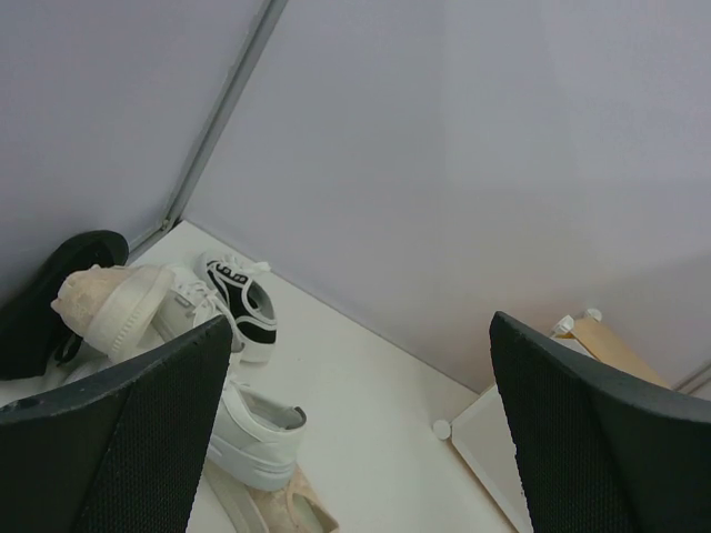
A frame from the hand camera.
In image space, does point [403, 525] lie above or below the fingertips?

below

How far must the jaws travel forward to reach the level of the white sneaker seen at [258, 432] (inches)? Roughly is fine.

3

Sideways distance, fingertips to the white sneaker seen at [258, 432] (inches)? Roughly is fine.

4 to the left

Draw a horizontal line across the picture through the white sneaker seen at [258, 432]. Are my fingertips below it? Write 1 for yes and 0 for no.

0

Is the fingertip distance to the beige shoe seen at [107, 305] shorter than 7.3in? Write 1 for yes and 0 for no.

0

